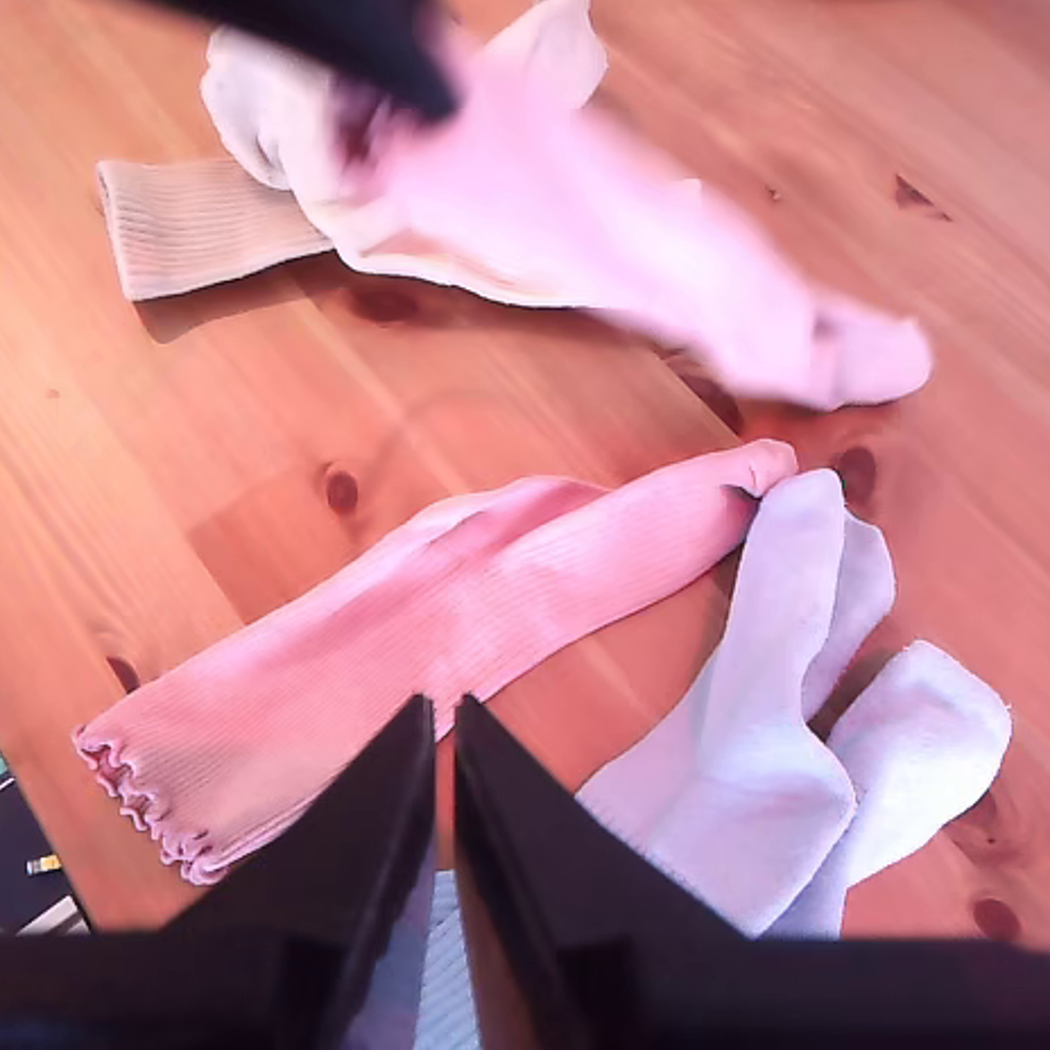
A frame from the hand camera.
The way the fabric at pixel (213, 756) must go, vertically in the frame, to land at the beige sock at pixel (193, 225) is up.
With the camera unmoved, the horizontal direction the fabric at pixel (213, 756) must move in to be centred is right.
